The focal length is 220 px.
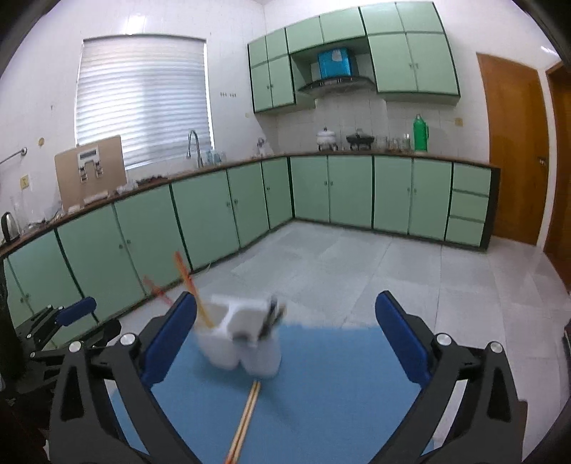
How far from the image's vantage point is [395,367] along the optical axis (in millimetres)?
306

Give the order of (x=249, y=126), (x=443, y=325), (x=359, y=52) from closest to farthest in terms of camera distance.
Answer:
(x=443, y=325)
(x=359, y=52)
(x=249, y=126)

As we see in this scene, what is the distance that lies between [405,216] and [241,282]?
1.492 metres

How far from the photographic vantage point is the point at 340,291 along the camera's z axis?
1.296 meters

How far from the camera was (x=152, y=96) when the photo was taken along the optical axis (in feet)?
4.665

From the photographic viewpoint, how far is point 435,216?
1573mm

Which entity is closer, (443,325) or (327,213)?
(443,325)

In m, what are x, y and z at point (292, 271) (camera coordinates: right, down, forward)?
(0.040, 0.274, 1.581)

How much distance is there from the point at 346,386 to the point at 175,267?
4.845 feet

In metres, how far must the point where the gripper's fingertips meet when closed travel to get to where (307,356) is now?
0.310

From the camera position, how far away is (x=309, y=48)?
65.83 inches

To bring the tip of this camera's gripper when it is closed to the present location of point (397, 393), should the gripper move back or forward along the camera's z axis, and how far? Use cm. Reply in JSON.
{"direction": "forward", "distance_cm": 12.5}

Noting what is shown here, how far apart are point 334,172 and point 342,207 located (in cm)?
35.0

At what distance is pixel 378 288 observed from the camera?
1264 millimetres

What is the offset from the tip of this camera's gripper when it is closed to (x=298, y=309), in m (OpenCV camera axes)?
(0.063, 0.396, 1.068)

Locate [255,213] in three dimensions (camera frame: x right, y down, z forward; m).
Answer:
(-0.291, -0.189, 2.002)

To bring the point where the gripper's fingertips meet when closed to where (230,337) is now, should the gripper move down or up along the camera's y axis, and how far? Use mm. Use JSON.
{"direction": "down", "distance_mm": 113}

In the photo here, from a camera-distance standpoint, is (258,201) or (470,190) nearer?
(470,190)

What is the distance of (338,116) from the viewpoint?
2.246 metres

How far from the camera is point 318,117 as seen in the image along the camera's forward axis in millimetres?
2402

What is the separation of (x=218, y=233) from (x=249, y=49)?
2.377 metres

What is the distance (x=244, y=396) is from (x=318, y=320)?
865 millimetres

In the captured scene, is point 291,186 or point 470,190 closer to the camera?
point 470,190

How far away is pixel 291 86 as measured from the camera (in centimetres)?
199.0

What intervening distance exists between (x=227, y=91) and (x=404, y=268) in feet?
8.164

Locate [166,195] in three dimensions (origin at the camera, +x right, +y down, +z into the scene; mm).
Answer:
(-815, -262, 1307)

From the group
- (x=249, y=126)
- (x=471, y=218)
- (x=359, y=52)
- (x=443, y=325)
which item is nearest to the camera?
(x=443, y=325)
